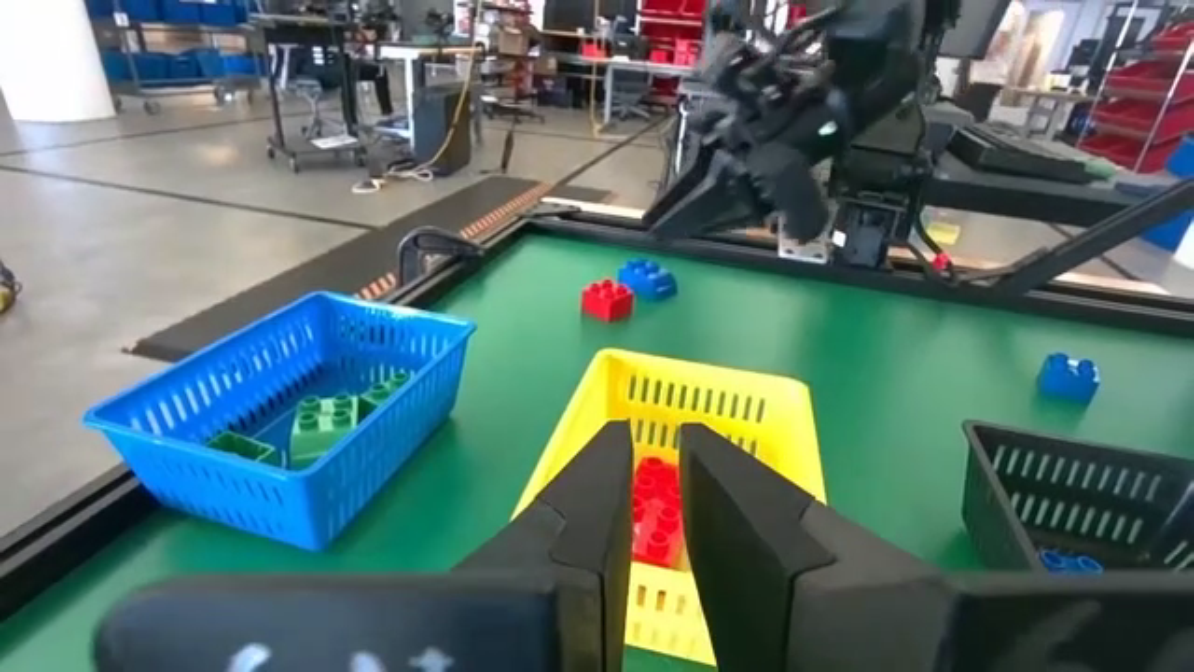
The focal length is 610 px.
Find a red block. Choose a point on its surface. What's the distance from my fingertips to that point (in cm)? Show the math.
Where the fingertips would meet: at (658, 448), depth ≈ 11.0 cm
Red block: at (607, 297), depth ≈ 50.9 cm
Forward = object depth - fingertip depth = 50.9 - 11.0 = 39.9 cm
Right of the fingertips ≈ -0.6 cm
Down from the fingertips ≈ -5.7 cm
Total distance = √(forward² + right² + down²) = √(39.9² + (-0.6)² + (-5.7)²) = 40.3 cm
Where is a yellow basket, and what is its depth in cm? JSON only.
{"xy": [661, 392], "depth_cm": 32.9}
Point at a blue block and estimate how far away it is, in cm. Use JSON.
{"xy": [1068, 381], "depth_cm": 44.6}
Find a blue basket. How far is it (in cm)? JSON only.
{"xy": [333, 344], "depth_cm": 39.1}
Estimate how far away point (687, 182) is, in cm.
42.5
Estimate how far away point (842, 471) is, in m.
0.354
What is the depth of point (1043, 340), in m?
0.543
